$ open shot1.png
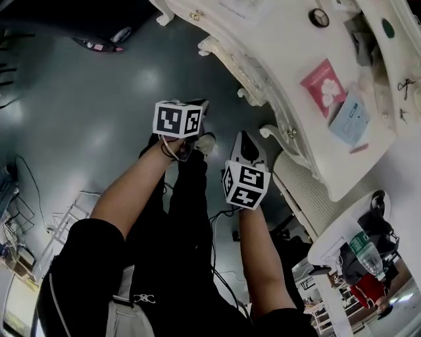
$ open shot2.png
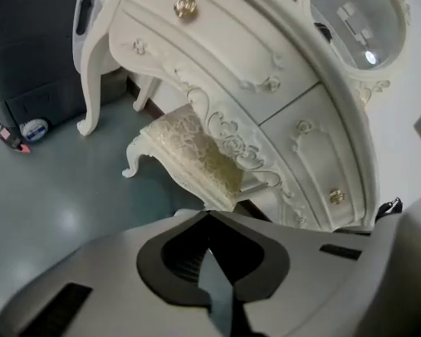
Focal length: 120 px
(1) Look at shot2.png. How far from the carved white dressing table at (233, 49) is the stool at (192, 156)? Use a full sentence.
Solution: The distance from the stool at (192, 156) to the carved white dressing table at (233, 49) is 263 mm.
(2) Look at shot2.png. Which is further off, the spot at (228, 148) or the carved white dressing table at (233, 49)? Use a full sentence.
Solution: For the spot at (228, 148) versus the carved white dressing table at (233, 49), the deeper object is the spot at (228, 148).
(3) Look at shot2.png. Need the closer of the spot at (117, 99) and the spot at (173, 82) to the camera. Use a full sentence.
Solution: From the camera's viewpoint, the closer of the spot at (117, 99) and the spot at (173, 82) is the spot at (173, 82).
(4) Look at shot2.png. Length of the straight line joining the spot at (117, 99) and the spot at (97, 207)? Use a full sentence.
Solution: Measured in 3D, the distance from the spot at (117, 99) to the spot at (97, 207) is 673 mm.
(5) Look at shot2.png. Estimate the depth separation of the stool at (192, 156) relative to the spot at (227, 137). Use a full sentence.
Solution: Along the depth axis, the stool at (192, 156) lies beyond the spot at (227, 137) by 121 mm.
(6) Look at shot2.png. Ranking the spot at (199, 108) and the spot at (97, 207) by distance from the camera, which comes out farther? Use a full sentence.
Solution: As for the spot at (199, 108) and the spot at (97, 207), the farther away is the spot at (97, 207).
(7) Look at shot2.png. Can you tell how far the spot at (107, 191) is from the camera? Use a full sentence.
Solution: From the lens, the spot at (107, 191) is about 514 mm away.
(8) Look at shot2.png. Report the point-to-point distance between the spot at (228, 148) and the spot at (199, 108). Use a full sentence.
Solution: The Euclidean distance from the spot at (228, 148) to the spot at (199, 108) measures 91 mm.
